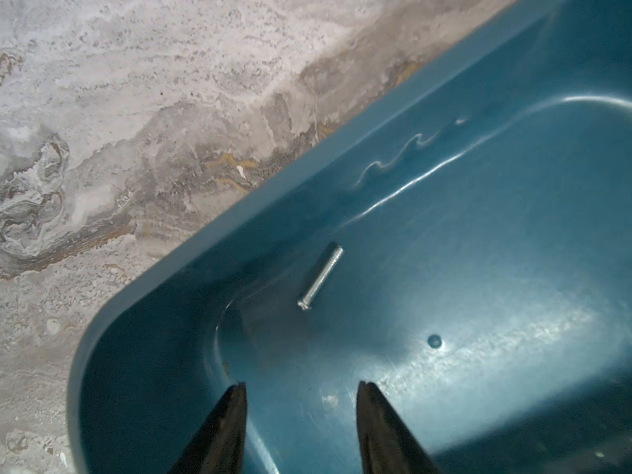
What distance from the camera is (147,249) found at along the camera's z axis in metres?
0.14

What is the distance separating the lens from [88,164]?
14.6cm

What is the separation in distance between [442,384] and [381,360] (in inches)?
1.11

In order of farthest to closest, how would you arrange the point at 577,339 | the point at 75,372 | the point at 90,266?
1. the point at 90,266
2. the point at 577,339
3. the point at 75,372

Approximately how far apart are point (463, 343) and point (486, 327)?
0.038 feet

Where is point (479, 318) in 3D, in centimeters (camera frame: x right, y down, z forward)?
(7.1, 3.4, 12.0)

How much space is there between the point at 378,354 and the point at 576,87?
128 millimetres

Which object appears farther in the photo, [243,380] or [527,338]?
[243,380]

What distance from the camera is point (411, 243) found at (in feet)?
0.40

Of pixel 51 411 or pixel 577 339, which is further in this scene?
pixel 51 411

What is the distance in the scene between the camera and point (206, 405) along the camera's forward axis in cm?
13.6

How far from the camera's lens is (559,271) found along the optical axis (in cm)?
11.4

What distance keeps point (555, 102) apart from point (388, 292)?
0.10 meters

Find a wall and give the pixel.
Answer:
[298, 197]

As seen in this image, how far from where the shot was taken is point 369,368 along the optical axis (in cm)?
12.9

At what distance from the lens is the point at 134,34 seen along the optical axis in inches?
5.34

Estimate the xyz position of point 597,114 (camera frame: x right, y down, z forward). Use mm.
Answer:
(107, -44, 109)

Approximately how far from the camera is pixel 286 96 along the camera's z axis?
0.13 meters
